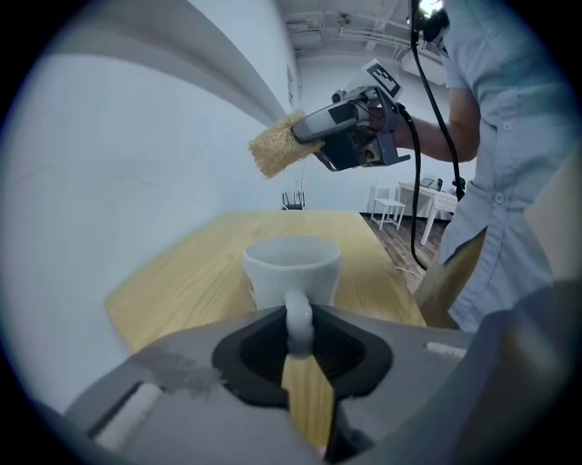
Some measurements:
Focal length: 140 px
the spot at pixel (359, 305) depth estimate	159 mm
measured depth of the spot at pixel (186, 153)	387 mm
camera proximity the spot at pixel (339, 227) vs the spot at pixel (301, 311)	The spot at pixel (301, 311)
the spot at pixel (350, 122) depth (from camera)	131 mm
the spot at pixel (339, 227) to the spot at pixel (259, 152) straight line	318 mm
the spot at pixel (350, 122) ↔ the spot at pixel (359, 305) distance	231 mm
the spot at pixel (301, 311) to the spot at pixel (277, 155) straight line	161 mm
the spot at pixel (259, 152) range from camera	146 mm
